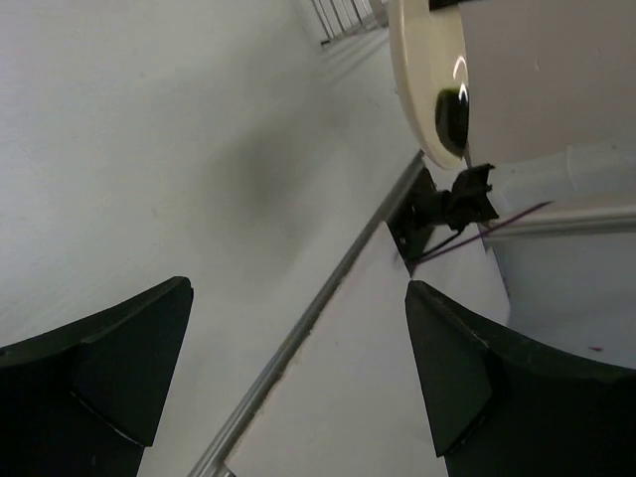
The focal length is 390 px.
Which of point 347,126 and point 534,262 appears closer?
point 347,126

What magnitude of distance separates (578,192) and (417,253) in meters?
0.26

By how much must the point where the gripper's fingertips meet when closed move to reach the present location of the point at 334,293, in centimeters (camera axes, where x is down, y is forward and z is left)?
(5.1, 36.5, -3.7)

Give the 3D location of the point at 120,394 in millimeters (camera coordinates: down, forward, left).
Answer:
(38, 98, 48)

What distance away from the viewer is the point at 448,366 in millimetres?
102

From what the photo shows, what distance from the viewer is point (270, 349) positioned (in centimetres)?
43.1

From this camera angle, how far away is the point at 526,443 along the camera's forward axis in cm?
6.6

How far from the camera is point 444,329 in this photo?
105 mm

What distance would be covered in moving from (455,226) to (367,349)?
25.0cm

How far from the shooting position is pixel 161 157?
34.8 centimetres

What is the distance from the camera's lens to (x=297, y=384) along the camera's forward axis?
0.45 metres

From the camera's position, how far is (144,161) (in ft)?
1.10

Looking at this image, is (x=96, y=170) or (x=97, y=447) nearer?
(x=97, y=447)

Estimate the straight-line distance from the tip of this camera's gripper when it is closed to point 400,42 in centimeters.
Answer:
17.6

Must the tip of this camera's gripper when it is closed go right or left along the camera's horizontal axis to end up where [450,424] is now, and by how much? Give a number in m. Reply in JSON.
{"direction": "right", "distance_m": 0.042}

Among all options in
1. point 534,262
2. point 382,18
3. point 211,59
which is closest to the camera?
point 211,59

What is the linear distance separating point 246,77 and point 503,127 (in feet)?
2.13

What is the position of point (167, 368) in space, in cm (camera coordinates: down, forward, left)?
(4.2, 12.8, 4.7)

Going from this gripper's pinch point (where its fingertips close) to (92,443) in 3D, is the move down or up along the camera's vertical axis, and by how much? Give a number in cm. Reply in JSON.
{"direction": "down", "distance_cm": 2.8}

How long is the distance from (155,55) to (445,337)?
1.180 feet

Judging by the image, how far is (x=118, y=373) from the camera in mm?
97

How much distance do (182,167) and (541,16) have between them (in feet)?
2.34

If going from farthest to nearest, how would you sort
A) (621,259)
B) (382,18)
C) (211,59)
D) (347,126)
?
1. (621,259)
2. (347,126)
3. (382,18)
4. (211,59)

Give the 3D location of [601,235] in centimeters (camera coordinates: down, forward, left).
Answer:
(-1.7, 89.2, -67.3)

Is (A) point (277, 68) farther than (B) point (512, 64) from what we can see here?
No

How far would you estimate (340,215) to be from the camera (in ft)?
1.78

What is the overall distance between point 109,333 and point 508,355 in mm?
88
